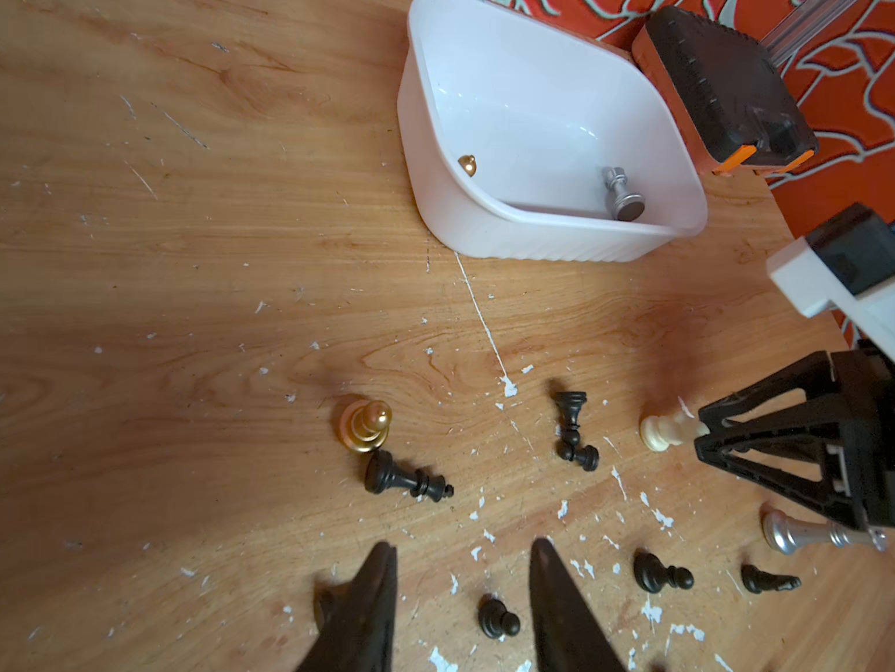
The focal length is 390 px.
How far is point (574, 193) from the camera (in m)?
0.346
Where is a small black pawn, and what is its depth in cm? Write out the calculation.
Position in the image: (496, 617)
Edge pixels: (479, 604), (513, 636)
Size in pixels = √((513 − 479)² + (636 − 604)²) = 47 px
Real size ≈ 2.2 cm
Distance = focal length × real size / size in pixels = 390 × 2.2 / 47 = 18.3 cm
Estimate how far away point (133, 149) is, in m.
0.197
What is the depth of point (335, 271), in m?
0.226
